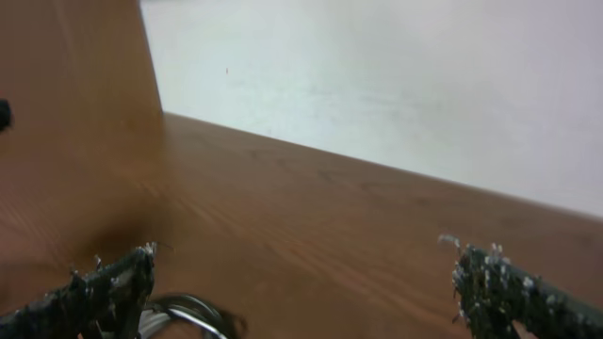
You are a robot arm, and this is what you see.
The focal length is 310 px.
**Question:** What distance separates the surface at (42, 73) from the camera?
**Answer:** 78.7 centimetres

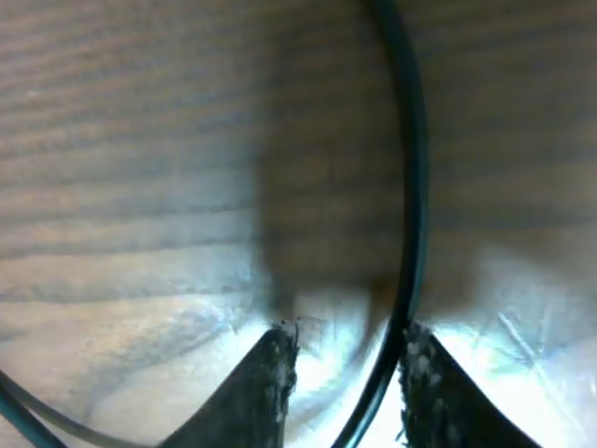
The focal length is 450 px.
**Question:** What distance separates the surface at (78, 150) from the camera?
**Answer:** 11.0 centimetres

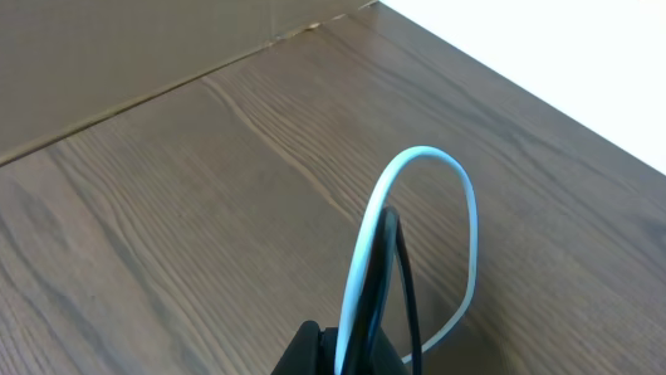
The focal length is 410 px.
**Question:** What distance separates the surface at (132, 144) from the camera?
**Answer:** 46.6 centimetres

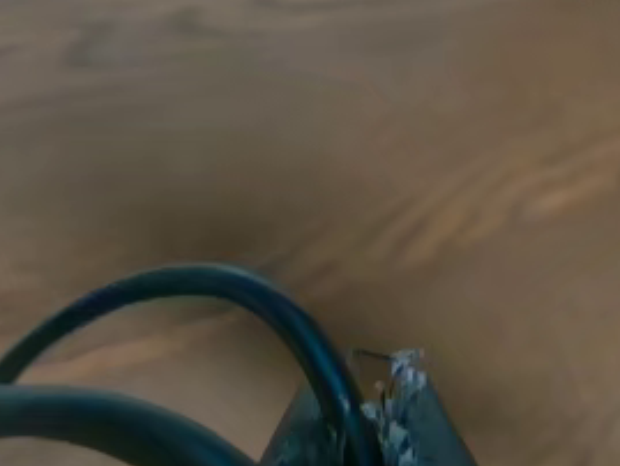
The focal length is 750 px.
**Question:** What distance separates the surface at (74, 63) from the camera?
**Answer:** 60.6 centimetres

